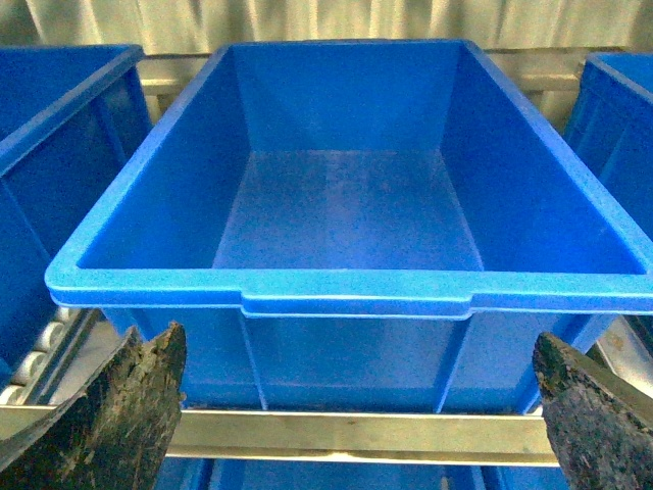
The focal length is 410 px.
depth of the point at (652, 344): 384mm
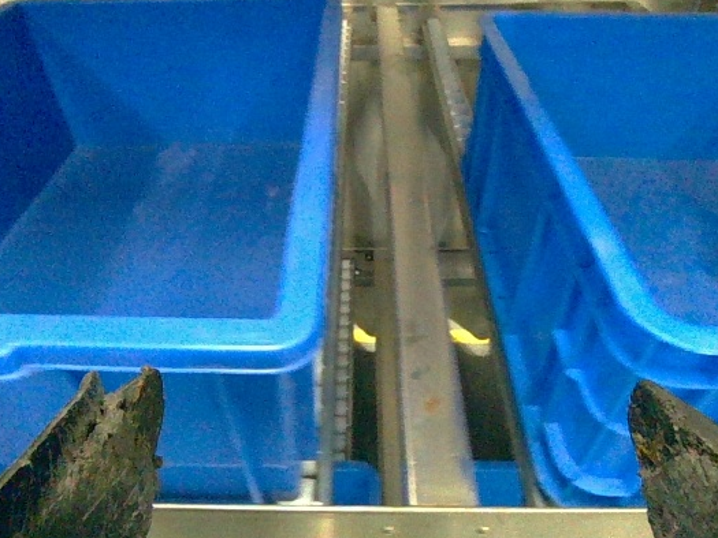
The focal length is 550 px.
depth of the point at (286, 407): 252mm
